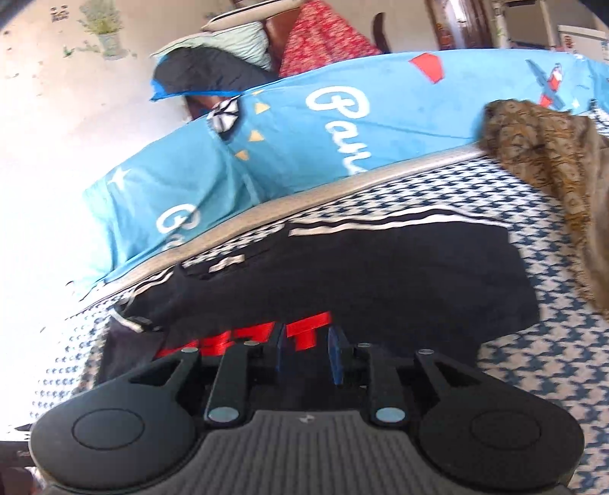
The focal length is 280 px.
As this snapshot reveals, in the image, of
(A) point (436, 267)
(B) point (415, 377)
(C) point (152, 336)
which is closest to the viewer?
(B) point (415, 377)

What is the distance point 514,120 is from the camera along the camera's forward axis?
26.9cm

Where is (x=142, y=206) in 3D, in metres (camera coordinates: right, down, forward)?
(-0.259, -0.092, 0.391)

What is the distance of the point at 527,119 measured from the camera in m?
0.25

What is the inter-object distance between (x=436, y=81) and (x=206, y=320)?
469 millimetres

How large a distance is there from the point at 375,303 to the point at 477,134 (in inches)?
14.25

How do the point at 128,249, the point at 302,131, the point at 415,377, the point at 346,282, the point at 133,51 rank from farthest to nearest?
the point at 133,51 → the point at 128,249 → the point at 302,131 → the point at 346,282 → the point at 415,377

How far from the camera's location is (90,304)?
0.40m

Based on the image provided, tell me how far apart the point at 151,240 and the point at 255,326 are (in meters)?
0.28

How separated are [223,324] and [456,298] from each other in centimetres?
21.4

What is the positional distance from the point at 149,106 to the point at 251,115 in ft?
3.83

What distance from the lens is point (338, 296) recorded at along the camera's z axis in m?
0.25

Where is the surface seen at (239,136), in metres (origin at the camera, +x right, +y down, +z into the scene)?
(-0.093, -0.180, 0.363)

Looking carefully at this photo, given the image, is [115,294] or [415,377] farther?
[115,294]

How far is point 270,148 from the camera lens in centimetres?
37.2

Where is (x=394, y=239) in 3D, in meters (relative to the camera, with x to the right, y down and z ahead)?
(0.090, -0.026, 0.276)

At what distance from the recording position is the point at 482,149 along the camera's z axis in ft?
1.15

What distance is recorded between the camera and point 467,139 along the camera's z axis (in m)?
0.38

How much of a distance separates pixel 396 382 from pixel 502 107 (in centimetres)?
43.2

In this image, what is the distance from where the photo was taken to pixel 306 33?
2.860 ft

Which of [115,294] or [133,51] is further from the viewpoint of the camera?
[133,51]

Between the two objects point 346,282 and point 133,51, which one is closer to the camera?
point 346,282

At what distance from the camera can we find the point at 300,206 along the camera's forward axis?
38.0 cm
